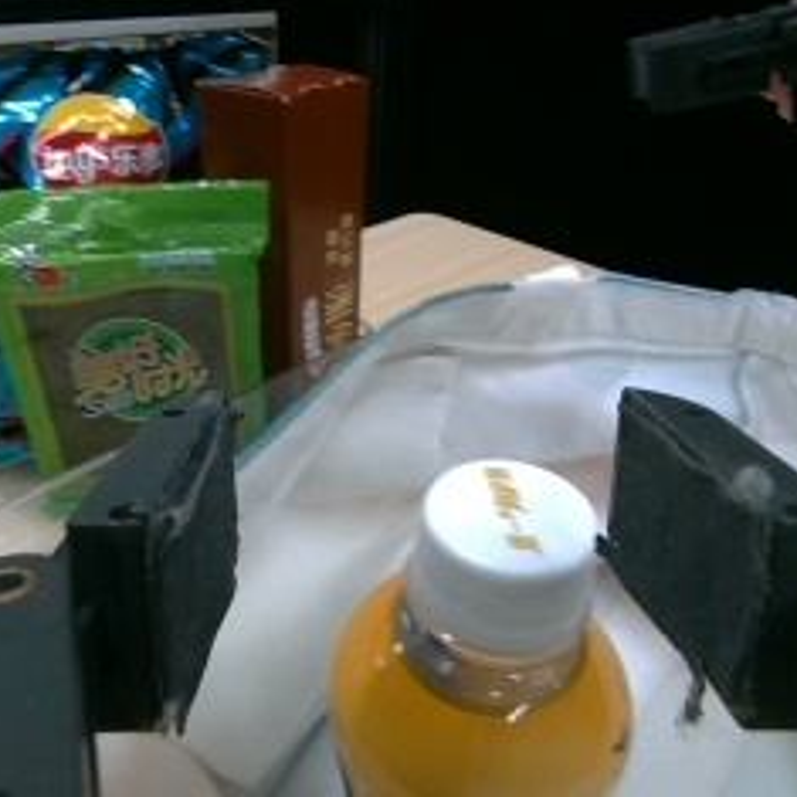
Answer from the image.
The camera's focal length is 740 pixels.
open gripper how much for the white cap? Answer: 29 mm.
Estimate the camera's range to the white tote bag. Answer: 280 mm.
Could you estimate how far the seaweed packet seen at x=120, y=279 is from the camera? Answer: 287 mm.
